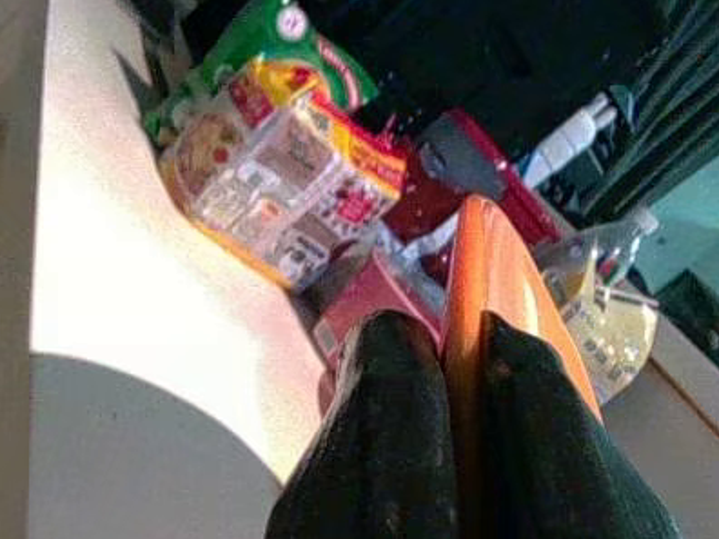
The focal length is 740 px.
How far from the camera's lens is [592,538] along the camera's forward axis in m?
0.058

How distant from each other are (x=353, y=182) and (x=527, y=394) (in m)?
0.501

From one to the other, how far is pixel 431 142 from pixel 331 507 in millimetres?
675

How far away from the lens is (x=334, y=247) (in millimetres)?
601

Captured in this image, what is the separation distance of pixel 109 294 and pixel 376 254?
30.0cm

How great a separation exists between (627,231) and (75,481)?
2.072 feet

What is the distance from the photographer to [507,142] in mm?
782

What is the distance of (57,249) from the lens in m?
0.352

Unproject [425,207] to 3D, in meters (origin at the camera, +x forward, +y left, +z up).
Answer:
(0.627, -0.057, 0.052)

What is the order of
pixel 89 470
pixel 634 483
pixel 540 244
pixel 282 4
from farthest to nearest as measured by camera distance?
pixel 540 244, pixel 282 4, pixel 89 470, pixel 634 483

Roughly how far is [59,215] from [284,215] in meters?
0.205

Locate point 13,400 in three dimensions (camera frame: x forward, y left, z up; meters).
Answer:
(0.265, 0.124, -0.047)

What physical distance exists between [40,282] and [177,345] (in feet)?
0.272

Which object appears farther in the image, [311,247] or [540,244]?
[540,244]

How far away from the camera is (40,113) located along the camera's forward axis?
17.92 inches

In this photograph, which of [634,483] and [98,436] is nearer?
[634,483]

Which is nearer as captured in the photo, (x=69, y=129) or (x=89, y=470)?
(x=89, y=470)

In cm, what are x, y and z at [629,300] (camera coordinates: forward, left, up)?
(71.8, -26.7, -3.1)

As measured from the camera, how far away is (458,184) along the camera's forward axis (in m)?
0.686

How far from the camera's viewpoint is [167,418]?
0.319 meters

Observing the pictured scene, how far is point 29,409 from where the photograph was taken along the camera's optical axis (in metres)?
0.254

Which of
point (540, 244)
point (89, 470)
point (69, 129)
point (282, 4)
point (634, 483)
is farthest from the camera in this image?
point (540, 244)

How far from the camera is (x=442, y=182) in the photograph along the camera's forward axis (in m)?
0.657
